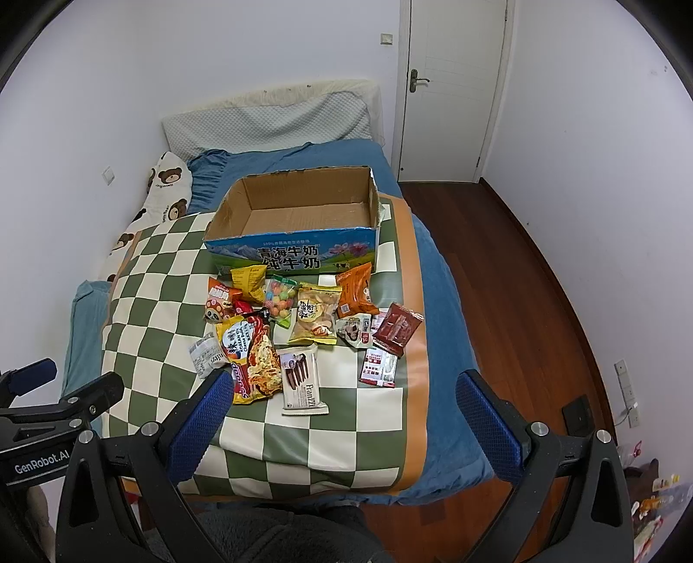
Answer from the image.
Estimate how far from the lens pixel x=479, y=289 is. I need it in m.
1.515m
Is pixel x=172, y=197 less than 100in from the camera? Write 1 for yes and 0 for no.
1
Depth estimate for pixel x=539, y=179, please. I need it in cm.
144.6cm
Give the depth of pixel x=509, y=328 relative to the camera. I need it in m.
1.362m
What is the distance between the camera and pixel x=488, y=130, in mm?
1751mm
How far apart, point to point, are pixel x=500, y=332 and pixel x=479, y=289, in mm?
305mm
